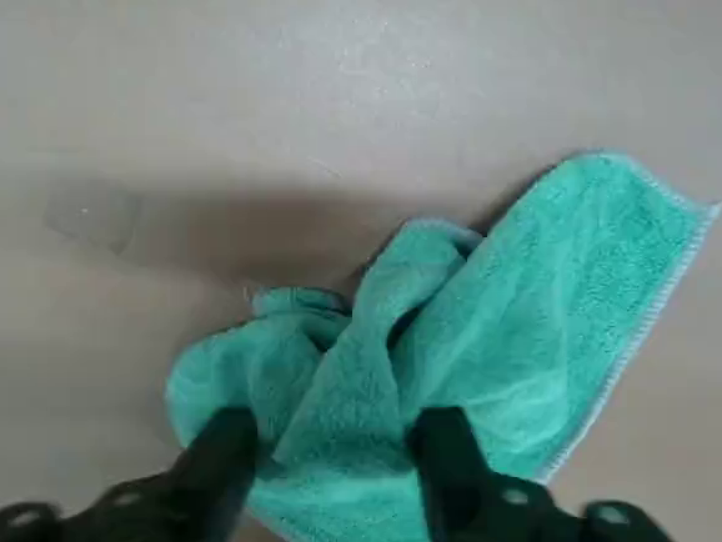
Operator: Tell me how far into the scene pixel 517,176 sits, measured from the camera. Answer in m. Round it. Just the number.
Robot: 0.18
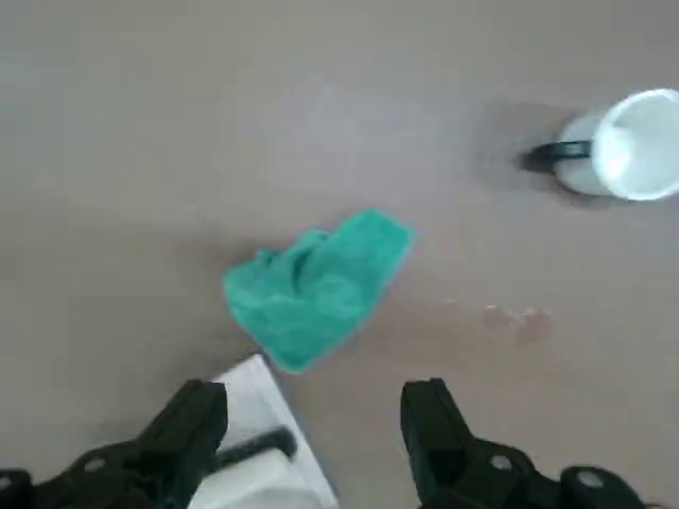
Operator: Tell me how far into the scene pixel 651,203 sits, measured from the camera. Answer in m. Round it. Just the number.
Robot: 0.46
